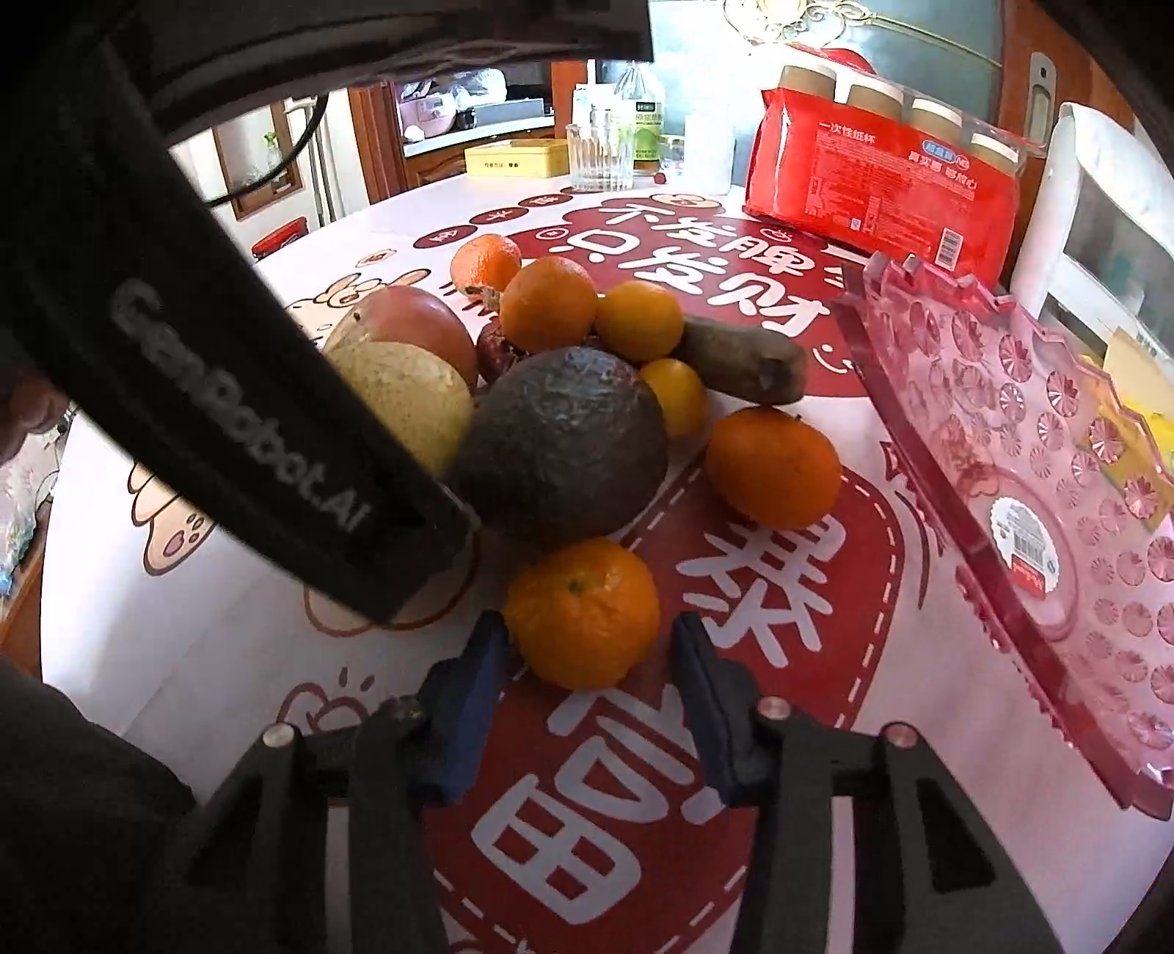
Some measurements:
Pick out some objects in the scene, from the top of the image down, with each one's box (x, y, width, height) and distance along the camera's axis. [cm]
clear drinking glass: [566, 107, 69, 85]; 40.2 cm
clear drinking glass: [660, 135, 25, 49]; 44.4 cm
yellow box: [464, 139, 105, 39]; 48.5 cm
brown root vegetable: [671, 316, 136, 89]; 11.5 cm
dark avocado: [450, 347, 218, 200]; 9.7 cm

